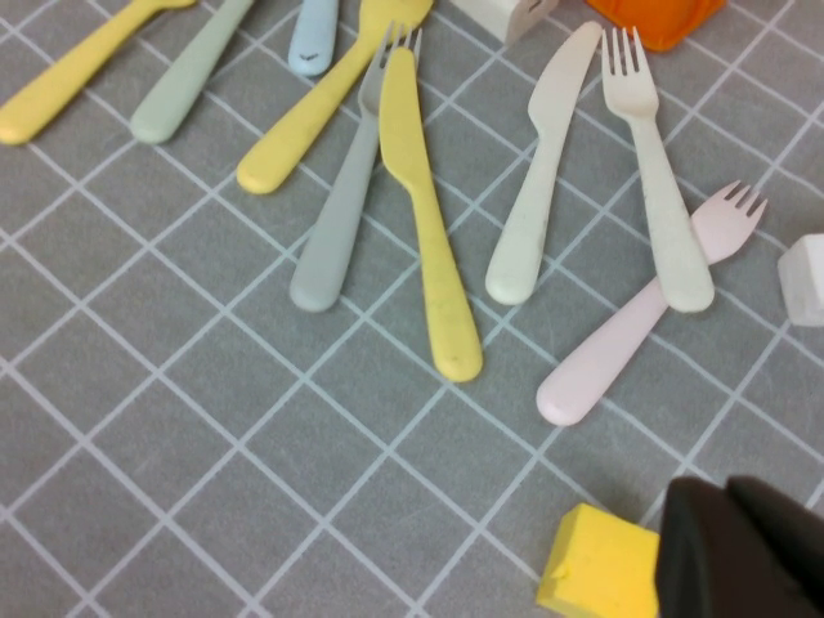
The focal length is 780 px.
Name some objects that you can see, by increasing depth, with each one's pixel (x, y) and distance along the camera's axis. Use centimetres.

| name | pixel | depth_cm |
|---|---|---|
| yellow block | [600, 564] | 27.2 |
| yellow spoon | [453, 336] | 32.9 |
| white block | [801, 268] | 33.9 |
| white fork | [318, 277] | 34.0 |
| white fork | [683, 271] | 34.1 |
| white knife | [511, 277] | 34.3 |
| white fork | [725, 220] | 35.5 |
| yellow spoon | [263, 169] | 36.1 |
| yellow spoon | [40, 101] | 36.9 |

